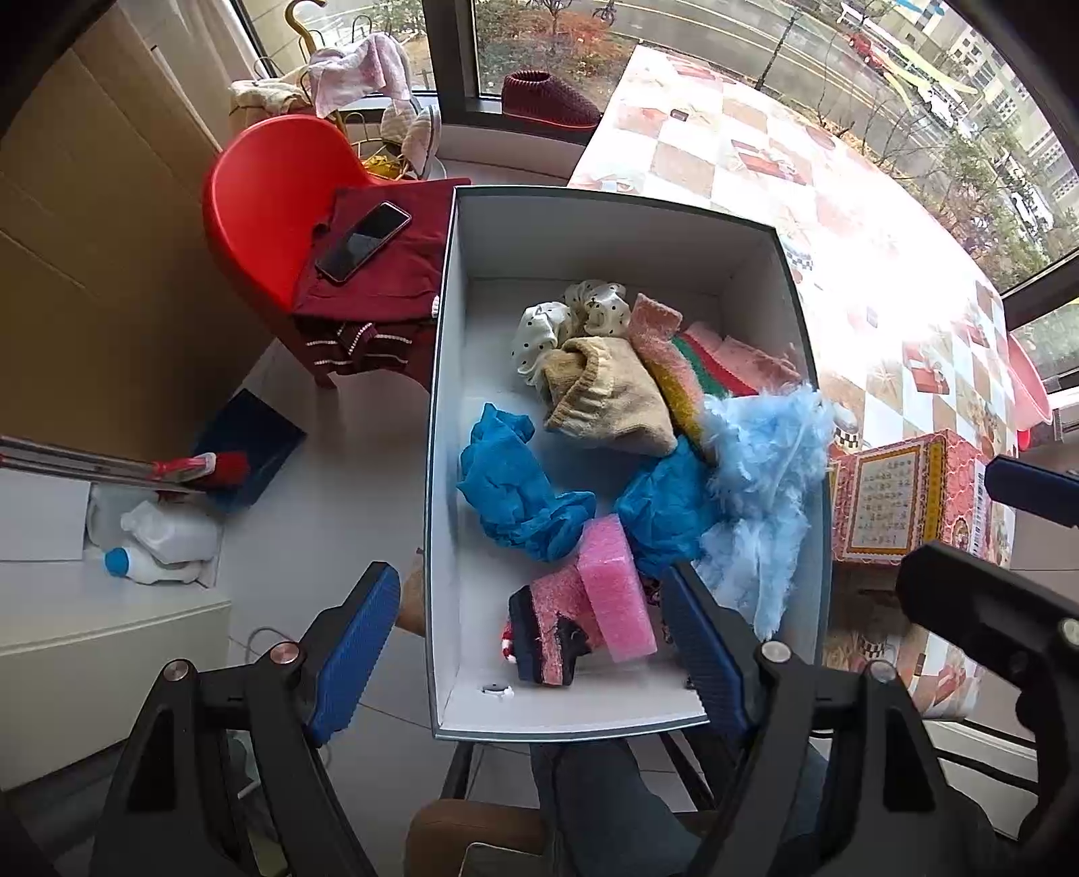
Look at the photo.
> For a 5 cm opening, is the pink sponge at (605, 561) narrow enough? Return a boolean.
True
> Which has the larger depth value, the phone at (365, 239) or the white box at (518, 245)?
The phone.
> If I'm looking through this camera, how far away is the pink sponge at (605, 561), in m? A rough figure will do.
0.19 m.
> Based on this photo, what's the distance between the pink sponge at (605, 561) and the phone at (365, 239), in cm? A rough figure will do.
61 cm.
